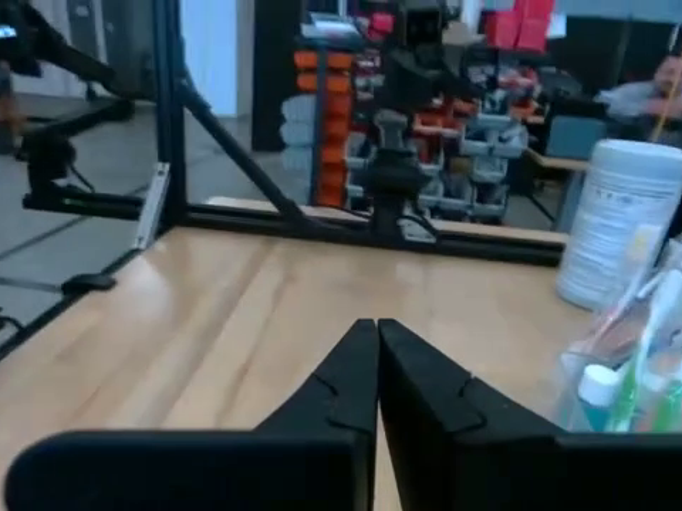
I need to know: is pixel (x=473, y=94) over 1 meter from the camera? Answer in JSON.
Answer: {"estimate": false}
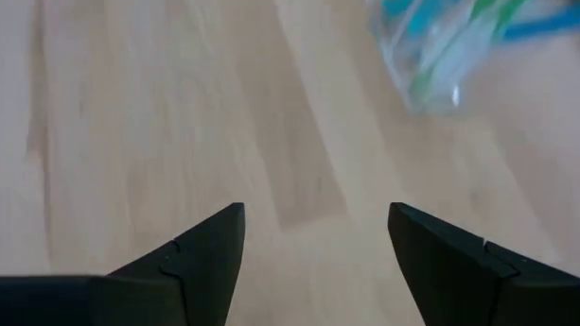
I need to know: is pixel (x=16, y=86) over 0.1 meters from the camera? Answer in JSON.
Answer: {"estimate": true}
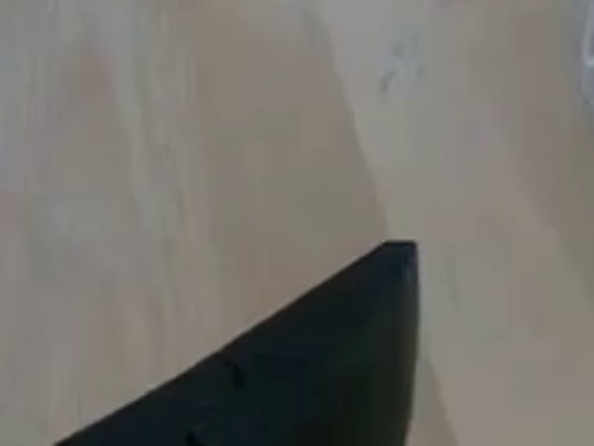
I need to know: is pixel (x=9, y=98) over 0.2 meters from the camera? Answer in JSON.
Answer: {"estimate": true}
